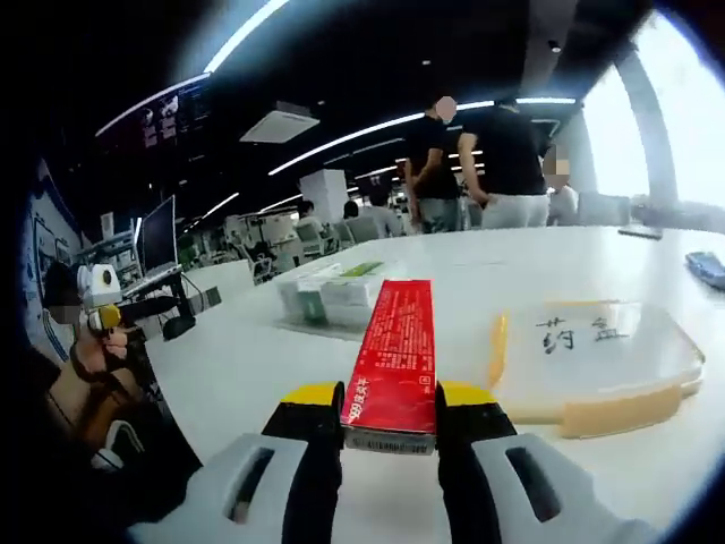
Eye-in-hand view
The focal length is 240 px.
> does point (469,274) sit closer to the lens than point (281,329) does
no
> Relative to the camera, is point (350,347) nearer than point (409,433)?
no
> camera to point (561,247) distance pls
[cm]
40.3
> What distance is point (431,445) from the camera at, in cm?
7.7
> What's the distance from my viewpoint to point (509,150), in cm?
89.1
